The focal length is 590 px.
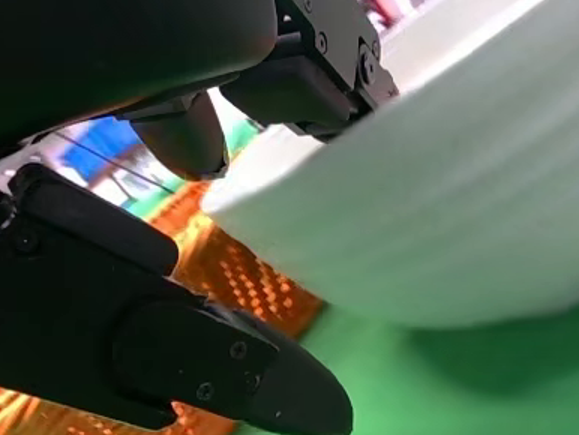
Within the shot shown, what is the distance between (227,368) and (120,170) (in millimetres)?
1044

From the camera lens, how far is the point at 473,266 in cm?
15.0

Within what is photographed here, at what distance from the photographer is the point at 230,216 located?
165 mm

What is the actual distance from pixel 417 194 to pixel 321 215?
2.4 cm

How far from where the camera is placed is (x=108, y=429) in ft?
0.73

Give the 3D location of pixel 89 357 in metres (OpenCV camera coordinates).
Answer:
(-0.035, 0.024, 0.103)

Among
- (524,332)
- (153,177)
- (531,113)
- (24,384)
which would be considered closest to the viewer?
(24,384)

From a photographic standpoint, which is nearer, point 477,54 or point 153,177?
point 477,54

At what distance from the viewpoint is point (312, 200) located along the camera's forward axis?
0.14 m

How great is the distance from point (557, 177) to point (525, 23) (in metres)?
0.04

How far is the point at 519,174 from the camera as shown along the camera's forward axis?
0.13 metres

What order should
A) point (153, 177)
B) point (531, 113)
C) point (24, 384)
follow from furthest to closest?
point (153, 177) > point (531, 113) > point (24, 384)

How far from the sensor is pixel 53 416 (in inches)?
7.98

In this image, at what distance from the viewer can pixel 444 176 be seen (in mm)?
130

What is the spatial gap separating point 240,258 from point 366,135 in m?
0.16

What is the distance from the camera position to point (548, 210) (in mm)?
136

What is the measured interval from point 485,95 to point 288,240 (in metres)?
0.06

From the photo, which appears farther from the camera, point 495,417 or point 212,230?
point 212,230

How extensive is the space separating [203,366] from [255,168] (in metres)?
0.17

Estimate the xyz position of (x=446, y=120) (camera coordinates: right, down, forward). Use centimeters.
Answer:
(3.5, -2.1, 13.1)

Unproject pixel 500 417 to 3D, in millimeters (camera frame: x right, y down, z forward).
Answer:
(62, 58, 172)

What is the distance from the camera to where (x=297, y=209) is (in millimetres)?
146
